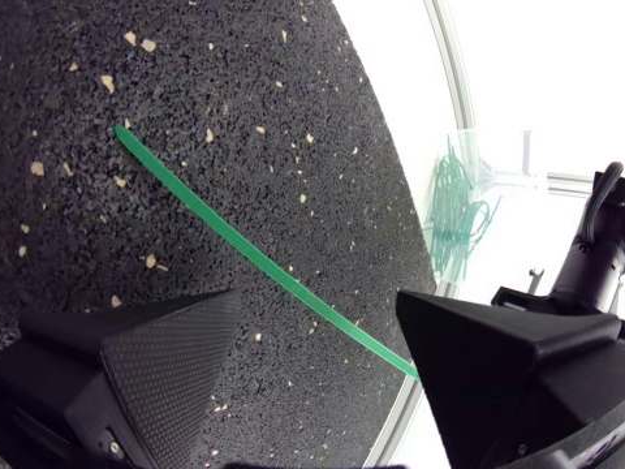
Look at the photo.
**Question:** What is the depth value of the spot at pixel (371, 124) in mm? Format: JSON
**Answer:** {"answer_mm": 225}

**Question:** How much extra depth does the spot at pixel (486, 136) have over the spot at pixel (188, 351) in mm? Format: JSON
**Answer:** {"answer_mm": 340}

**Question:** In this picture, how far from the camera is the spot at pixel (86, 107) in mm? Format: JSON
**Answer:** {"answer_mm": 73}

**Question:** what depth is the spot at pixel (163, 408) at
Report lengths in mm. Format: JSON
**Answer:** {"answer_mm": 57}

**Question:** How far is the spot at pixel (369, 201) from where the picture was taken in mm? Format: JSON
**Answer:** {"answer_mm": 237}

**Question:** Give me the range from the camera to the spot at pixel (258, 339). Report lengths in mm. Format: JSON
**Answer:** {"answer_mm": 156}

